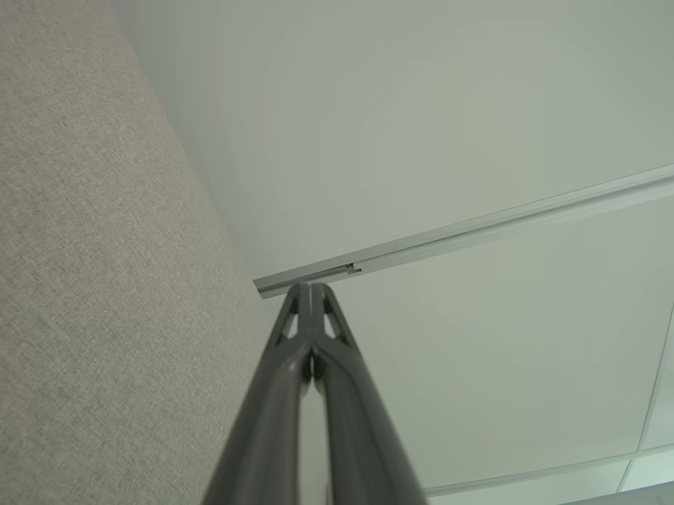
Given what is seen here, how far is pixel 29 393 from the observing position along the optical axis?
141 millimetres

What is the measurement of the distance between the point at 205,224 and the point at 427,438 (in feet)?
3.61

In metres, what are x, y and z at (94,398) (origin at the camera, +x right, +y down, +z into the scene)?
(-0.131, 0.079, 0.172)

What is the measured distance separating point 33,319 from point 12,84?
0.449 ft

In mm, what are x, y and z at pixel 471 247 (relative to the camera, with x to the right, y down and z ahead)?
(314, -12, 821)

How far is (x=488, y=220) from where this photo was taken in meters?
0.79

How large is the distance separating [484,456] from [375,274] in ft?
2.82

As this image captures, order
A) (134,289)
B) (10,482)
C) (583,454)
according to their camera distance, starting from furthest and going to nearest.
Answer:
(583,454) → (134,289) → (10,482)

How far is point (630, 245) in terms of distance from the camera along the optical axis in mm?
836

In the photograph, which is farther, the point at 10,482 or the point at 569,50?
the point at 569,50

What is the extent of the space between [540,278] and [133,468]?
3.041 ft

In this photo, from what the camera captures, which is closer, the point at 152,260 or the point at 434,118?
the point at 152,260

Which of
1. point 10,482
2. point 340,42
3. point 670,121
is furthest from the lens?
point 670,121

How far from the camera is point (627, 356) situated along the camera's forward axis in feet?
3.28

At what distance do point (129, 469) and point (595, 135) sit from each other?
2.953 ft

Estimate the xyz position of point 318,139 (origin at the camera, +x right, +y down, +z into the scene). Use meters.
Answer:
(-0.037, -0.221, 0.684)

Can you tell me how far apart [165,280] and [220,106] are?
0.49m

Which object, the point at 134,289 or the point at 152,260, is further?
the point at 152,260

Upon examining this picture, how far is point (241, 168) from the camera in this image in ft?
2.30

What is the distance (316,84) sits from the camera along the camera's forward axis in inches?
25.12

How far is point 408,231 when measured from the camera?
0.79 meters

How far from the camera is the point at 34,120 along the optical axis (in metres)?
0.19

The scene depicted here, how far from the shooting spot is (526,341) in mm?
957
